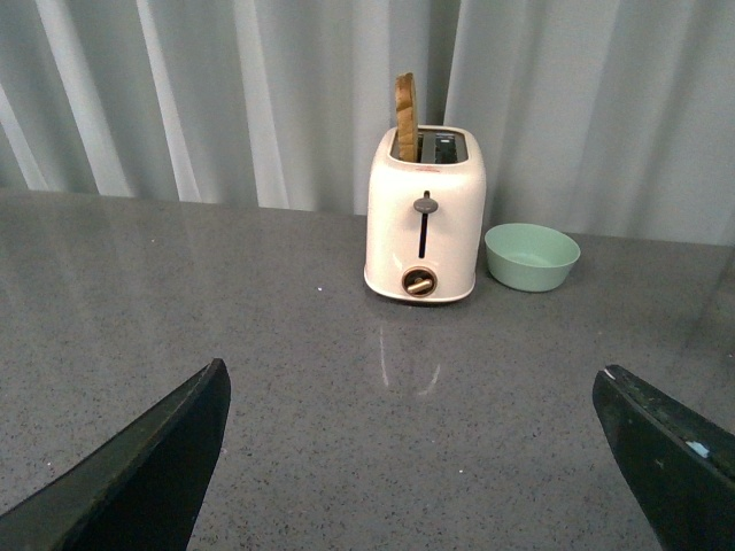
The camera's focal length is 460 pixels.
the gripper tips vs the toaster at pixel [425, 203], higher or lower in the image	lower
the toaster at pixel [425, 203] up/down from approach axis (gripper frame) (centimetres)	9 down
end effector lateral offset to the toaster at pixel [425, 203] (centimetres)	5 to the right
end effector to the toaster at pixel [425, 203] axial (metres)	0.35
